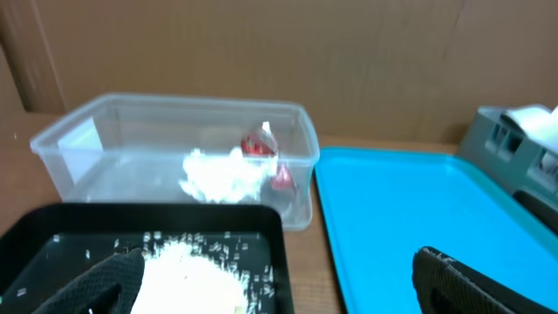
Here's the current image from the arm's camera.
<question>How do I reposition the tool tip sideways and up or down so it's aimed at the black tray near (44, 262)? Use metres.</question>
<answer>left by 0.24; down by 0.15</answer>
<question>Am I, at my fingertips, closer than 0.31 meters to the large teal tray near (407, 201)? (Y/N)</question>
<answer>N</answer>
<question>Say the depth of the black tray near (44, 262). Use metres.</question>
<answer>0.29</answer>
